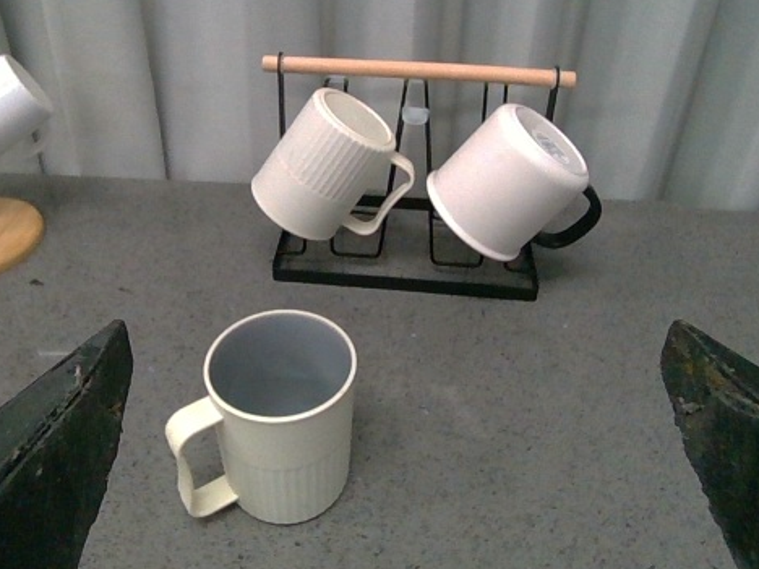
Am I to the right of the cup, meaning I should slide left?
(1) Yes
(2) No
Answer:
(1)
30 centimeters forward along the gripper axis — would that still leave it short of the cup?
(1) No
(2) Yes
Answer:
(1)
